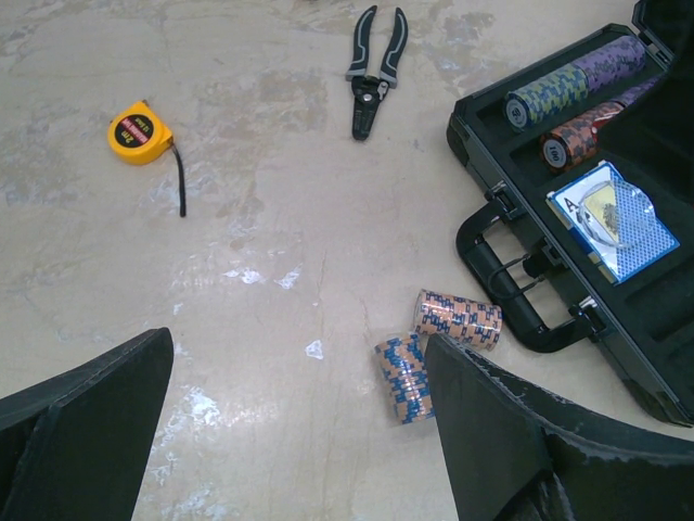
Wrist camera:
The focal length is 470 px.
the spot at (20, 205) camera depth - 45.6 centimeters.
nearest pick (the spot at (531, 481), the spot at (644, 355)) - The spot at (531, 481).
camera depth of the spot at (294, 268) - 44.5 centimeters.
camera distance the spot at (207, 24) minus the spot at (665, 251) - 13.9 centimeters.
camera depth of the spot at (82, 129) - 48.5 centimeters.
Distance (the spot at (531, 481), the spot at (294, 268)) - 37.8 centimeters.
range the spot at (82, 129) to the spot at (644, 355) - 57.1 centimeters.
